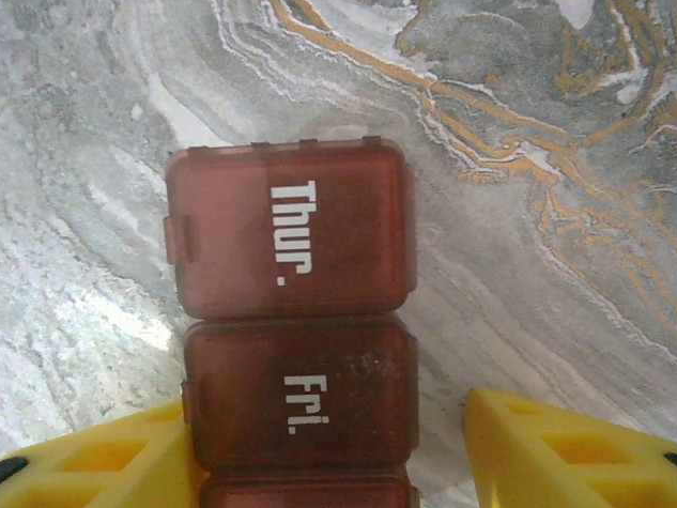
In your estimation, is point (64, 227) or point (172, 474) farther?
point (64, 227)

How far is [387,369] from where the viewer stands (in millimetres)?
68

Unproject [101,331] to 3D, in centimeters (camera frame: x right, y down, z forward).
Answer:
(-5.4, 1.7, 9.4)

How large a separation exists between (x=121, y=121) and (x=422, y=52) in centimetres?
6.5

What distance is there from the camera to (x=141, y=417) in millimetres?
78

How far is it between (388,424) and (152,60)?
0.085 metres

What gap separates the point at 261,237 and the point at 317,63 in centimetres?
4.2

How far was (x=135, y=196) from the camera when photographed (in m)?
0.090

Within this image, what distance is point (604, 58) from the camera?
0.084 meters

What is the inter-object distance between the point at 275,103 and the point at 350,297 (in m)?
0.046

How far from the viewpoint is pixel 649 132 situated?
86mm

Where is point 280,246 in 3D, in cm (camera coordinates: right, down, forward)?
(-0.9, -0.1, 6.6)

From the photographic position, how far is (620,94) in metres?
0.085

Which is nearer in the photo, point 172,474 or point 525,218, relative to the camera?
point 172,474

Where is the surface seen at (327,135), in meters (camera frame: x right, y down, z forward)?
(-0.002, -0.025, 0.087)

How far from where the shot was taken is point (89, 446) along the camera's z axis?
0.070 meters

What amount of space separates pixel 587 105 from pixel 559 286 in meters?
0.038

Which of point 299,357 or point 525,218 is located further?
point 525,218

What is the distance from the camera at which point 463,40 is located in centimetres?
8.4

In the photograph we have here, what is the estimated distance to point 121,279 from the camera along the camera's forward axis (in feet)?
0.303

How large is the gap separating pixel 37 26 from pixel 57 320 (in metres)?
0.063
